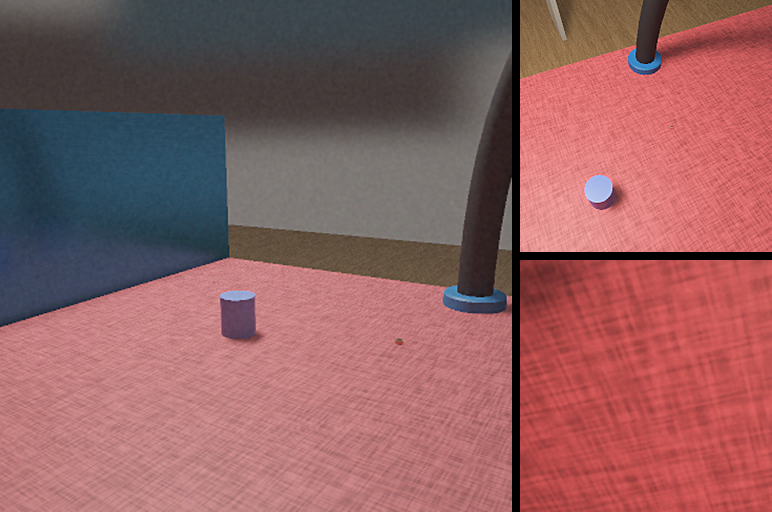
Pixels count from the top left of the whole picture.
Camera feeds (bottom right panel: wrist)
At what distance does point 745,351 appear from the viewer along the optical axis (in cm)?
21.5

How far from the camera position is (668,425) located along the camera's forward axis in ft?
0.795

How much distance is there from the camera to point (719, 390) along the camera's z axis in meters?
0.228

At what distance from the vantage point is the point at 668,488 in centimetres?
26.7

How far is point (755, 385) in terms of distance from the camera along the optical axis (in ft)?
0.736

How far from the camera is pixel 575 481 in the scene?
0.885 ft

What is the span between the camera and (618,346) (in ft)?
0.719

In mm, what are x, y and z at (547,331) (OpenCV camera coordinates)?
(-44, -25, 218)

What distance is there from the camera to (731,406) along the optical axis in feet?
0.763

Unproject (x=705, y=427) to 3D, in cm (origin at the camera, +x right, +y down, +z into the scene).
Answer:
(3.1, 2.1, 24.1)

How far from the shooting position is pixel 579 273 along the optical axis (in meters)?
0.202

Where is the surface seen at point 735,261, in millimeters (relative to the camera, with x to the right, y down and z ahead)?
(37, -51, 192)
